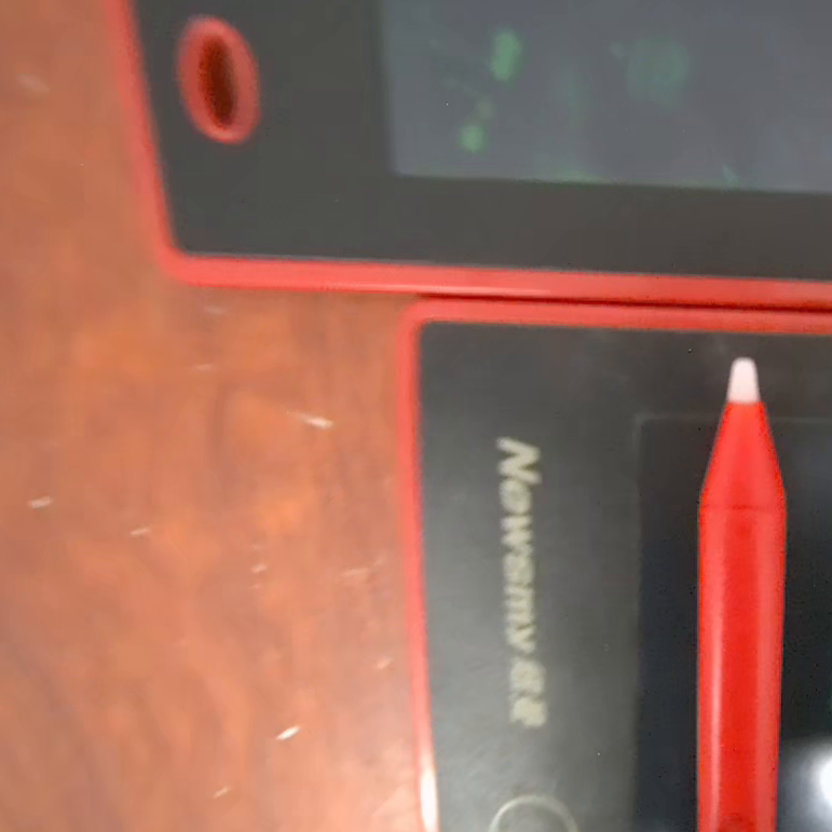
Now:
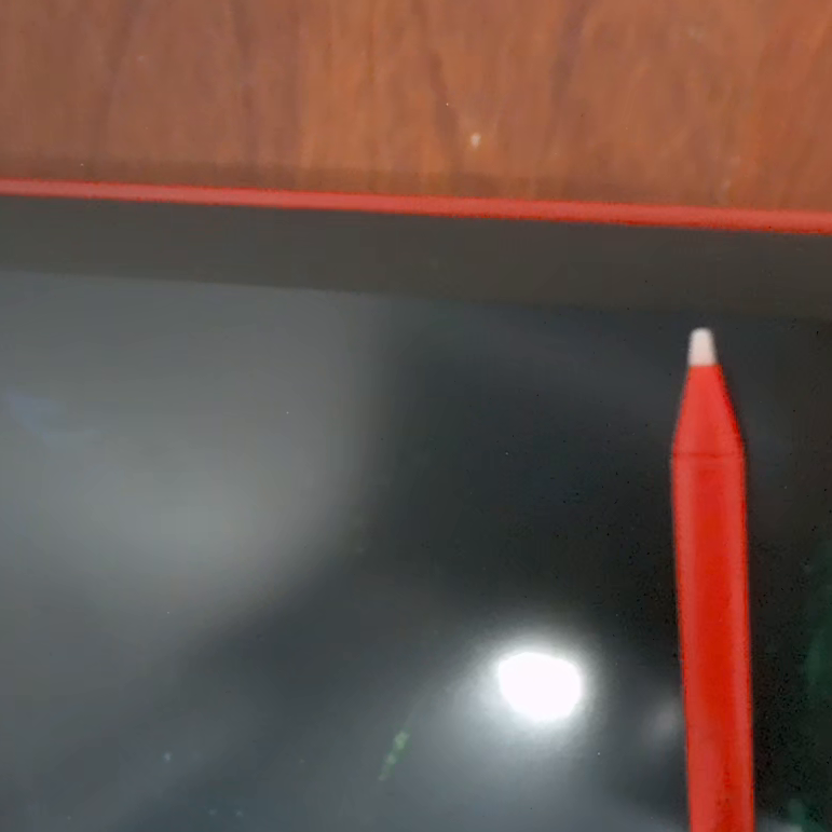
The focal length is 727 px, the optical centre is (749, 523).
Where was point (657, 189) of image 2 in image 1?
out of view
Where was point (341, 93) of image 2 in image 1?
out of view
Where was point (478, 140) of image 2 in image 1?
out of view
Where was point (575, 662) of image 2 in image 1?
out of view
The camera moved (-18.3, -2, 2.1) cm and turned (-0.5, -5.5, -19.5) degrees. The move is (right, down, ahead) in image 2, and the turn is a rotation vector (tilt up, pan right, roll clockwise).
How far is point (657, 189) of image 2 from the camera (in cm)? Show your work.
Same point in image 1: out of view, so can't triangulate
Estimated depth ≈ 8.8 cm
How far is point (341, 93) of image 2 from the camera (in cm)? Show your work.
Same point in image 1: out of view, so can't triangulate
Estimated depth ≈ 9.0 cm
